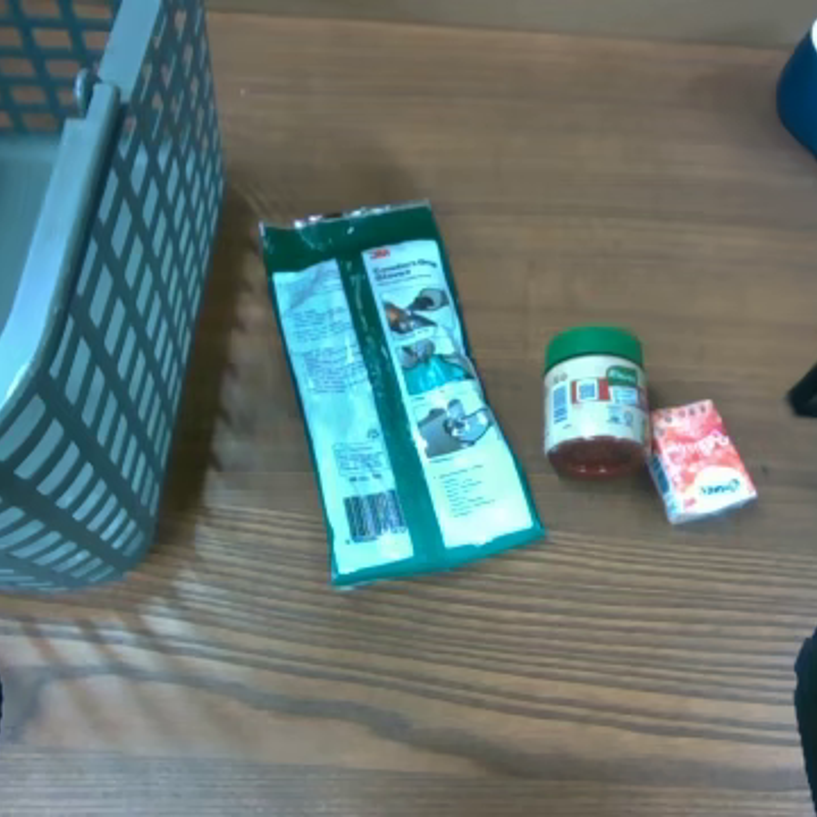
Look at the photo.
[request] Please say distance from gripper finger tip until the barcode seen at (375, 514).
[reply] about 37.8 centimetres
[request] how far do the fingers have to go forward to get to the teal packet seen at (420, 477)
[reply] about 34.4 centimetres
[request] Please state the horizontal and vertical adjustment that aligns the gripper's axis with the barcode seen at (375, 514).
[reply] 2.5 centimetres left and 19.5 centimetres down
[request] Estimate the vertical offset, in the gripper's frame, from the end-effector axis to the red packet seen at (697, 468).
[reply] 17.2 centimetres down
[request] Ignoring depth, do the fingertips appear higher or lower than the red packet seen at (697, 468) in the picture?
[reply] lower
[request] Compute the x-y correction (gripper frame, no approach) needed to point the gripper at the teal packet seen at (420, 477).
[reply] 0.4 centimetres right and 18.0 centimetres down
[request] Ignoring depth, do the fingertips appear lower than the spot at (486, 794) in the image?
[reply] no
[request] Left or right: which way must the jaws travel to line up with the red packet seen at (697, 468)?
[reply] right
